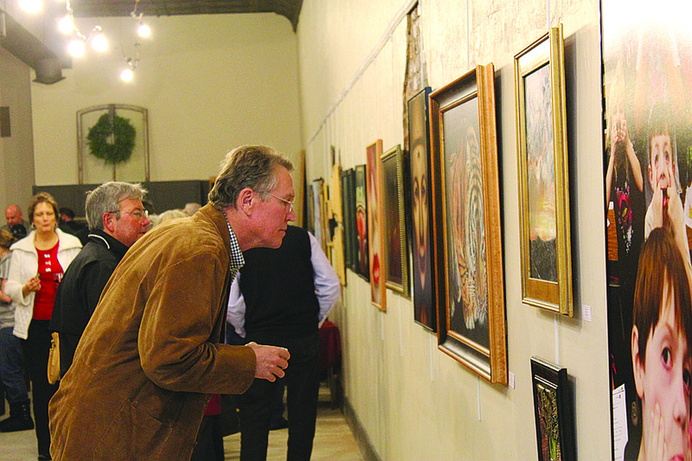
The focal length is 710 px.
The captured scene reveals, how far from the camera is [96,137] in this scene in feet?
48.2

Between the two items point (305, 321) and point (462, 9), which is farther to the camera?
point (305, 321)

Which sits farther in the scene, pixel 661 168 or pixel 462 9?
pixel 462 9

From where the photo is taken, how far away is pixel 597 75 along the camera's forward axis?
68.4 inches

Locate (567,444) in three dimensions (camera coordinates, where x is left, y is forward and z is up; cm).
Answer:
(-61, 196, -59)

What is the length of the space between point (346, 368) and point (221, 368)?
535 centimetres

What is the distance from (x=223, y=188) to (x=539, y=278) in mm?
1180

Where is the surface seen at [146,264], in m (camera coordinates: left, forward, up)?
(0.65, 2.32, -0.11)

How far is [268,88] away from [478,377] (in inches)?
510

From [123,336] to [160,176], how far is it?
13057 mm

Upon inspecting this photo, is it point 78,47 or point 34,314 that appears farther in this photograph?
point 78,47

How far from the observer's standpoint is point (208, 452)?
429 centimetres

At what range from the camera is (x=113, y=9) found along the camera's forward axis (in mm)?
14508

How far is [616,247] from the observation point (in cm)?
166

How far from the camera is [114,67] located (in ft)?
49.4

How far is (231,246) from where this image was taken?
2594mm

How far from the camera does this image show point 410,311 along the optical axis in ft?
13.3

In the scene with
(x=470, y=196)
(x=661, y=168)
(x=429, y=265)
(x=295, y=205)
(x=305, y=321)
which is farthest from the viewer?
(x=295, y=205)

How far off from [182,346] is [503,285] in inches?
43.8

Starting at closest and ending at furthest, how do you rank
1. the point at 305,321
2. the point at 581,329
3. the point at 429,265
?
1. the point at 581,329
2. the point at 429,265
3. the point at 305,321

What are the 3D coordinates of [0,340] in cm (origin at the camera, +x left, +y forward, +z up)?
(376, 776, -119)

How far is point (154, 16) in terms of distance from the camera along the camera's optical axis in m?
14.9

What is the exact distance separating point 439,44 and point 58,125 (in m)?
13.4
